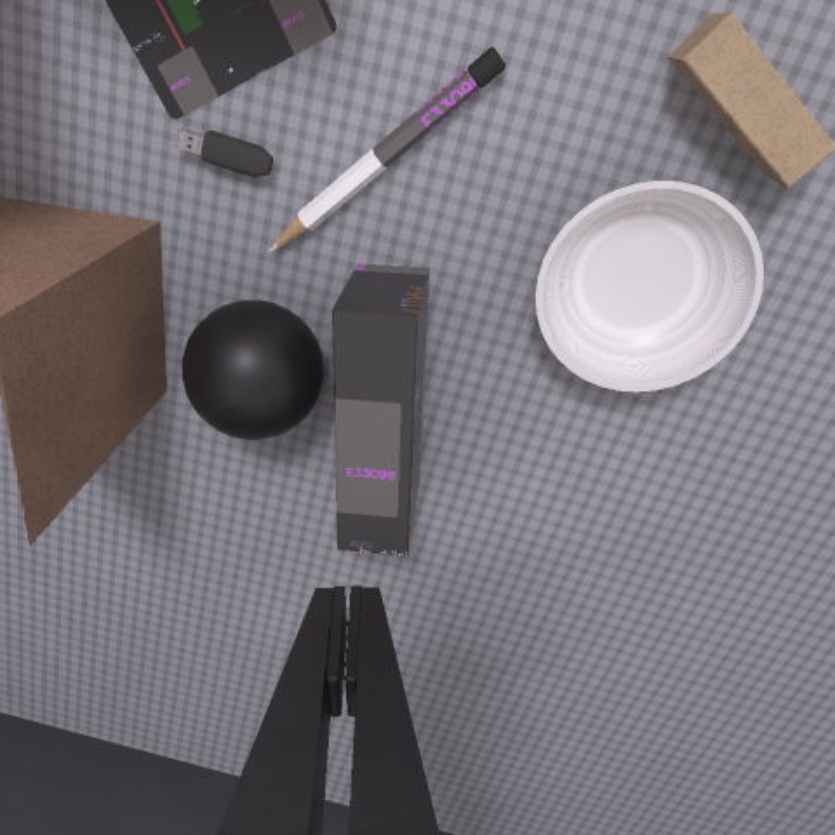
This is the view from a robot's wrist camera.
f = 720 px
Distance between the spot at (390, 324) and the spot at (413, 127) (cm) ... 9
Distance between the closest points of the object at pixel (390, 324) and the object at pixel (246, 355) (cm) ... 1
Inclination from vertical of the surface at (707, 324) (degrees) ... 40
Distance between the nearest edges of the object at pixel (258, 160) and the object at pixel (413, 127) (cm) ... 2
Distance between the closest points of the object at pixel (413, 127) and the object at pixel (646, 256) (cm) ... 7
